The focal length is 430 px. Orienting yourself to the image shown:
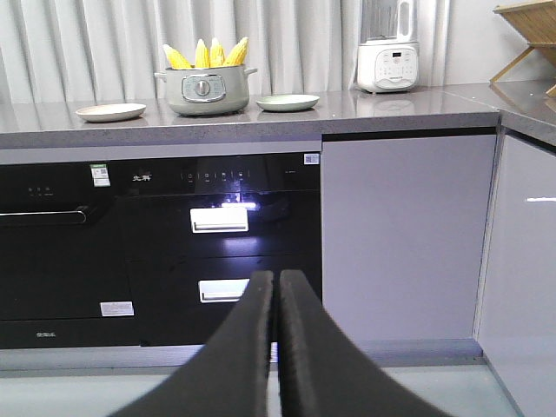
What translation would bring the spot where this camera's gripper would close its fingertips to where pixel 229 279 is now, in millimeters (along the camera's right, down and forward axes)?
(-152, 228, 1196)

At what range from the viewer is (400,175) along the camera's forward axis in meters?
1.184

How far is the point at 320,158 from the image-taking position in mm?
1178

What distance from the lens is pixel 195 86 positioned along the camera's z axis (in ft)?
3.899

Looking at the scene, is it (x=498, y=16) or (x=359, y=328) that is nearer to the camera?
(x=359, y=328)

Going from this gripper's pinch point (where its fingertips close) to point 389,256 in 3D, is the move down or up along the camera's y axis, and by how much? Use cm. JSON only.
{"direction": "down", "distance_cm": 15.3}

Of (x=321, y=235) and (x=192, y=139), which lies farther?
(x=321, y=235)

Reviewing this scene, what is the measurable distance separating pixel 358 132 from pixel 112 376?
1115mm

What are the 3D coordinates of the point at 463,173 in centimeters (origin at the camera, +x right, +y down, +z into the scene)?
(49.8, -5.9, 117.7)

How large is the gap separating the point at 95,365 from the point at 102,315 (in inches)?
8.09

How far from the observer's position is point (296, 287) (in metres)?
0.105

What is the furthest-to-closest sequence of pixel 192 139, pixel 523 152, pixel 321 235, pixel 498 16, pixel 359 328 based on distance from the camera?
pixel 498 16 → pixel 359 328 → pixel 321 235 → pixel 192 139 → pixel 523 152

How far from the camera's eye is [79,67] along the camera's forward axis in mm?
1720

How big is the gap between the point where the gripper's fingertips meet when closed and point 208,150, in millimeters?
1083

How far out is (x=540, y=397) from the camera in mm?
984

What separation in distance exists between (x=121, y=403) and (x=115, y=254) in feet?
1.513

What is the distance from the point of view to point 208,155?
46.48 inches

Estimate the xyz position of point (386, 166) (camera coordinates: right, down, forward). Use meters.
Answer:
(0.290, -0.078, 1.177)

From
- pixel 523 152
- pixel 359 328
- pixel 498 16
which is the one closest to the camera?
pixel 523 152

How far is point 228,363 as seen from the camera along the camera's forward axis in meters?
0.073

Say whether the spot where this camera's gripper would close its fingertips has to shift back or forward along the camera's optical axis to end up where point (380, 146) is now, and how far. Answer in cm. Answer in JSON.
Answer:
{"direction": "forward", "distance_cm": 103.6}

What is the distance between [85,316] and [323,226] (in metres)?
0.802

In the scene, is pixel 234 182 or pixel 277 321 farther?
pixel 234 182

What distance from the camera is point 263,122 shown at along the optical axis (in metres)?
1.138

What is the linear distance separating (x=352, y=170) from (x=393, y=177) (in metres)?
0.116

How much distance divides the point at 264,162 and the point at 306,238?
0.259m

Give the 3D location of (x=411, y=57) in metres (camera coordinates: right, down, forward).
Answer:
(0.448, -0.468, 1.479)
